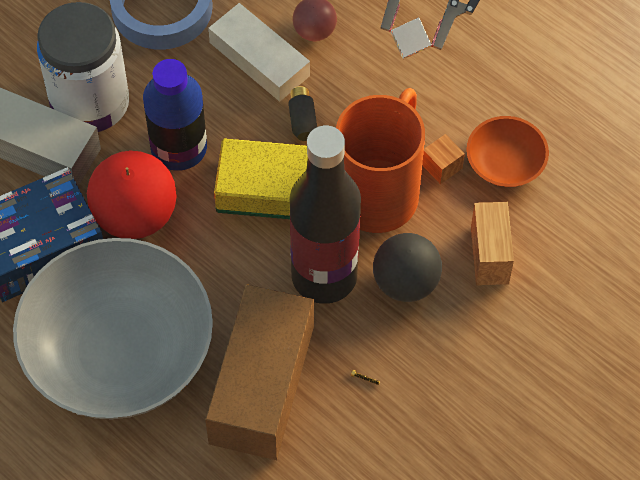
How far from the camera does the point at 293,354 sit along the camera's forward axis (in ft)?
5.181

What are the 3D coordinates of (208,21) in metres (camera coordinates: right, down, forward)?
(-0.109, -0.213, 1.807)

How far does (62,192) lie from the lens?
1.662 m

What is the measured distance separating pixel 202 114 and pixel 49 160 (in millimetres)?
147

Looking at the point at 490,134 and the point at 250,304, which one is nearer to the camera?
the point at 250,304

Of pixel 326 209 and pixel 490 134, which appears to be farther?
pixel 490 134

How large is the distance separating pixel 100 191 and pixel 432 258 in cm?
30.0

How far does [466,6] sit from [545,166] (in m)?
0.164

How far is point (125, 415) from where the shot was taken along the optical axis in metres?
1.559

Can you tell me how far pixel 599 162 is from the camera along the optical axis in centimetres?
173.5

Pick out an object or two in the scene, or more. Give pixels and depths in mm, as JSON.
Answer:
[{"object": "sponge", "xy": [257, 177], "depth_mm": 1684}, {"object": "plug", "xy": [302, 112], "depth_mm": 1732}]

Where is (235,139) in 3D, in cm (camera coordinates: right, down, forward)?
(-7.8, -9.2, 170.5)

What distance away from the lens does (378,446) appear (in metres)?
1.600

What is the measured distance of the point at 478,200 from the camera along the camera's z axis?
171.6cm

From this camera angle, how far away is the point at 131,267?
5.425 ft

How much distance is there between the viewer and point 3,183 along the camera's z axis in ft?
5.652

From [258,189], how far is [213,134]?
3.90 inches

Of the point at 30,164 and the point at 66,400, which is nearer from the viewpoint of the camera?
the point at 66,400
